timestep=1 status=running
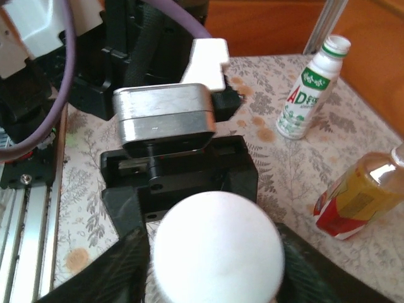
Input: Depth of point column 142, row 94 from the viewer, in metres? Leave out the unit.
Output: 0.102
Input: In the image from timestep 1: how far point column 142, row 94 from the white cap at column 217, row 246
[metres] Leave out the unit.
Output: 0.067
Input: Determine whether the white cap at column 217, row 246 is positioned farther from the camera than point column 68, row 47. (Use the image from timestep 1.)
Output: No.
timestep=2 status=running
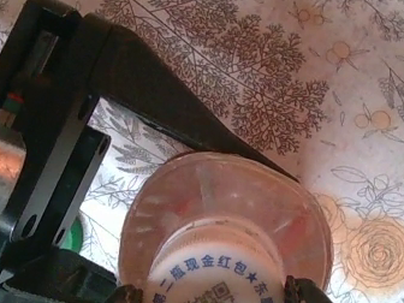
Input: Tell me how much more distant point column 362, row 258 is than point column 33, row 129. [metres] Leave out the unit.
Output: 0.141
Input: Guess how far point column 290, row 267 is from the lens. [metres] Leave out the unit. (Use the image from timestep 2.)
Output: 0.133
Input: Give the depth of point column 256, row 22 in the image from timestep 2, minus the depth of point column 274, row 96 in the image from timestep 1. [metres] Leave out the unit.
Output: -0.319
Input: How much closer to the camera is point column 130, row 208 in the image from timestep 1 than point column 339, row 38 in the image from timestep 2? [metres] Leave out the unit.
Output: 0.135
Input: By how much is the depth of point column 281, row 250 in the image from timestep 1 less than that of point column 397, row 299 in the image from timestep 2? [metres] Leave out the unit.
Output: 0.196
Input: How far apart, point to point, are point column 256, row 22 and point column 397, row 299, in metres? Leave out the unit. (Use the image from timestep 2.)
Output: 0.182
